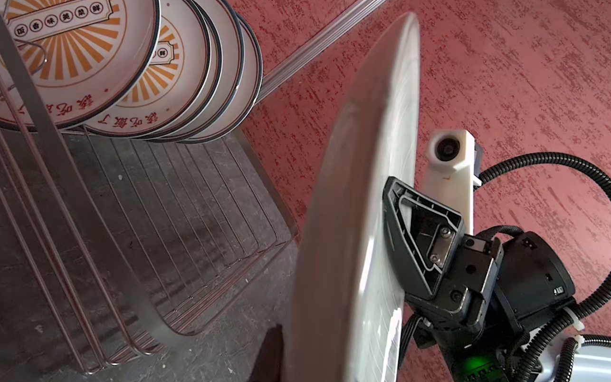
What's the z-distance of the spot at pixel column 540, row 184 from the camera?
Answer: approx. 69.5 centimetres
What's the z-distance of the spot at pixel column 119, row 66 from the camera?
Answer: approx. 26.2 centimetres
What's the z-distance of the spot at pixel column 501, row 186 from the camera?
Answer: approx. 71.9 centimetres
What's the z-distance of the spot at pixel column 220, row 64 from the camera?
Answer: approx. 37.2 centimetres
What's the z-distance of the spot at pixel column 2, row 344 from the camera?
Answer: approx. 21.6 centimetres
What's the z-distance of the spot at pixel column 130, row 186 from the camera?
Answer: approx. 38.9 centimetres
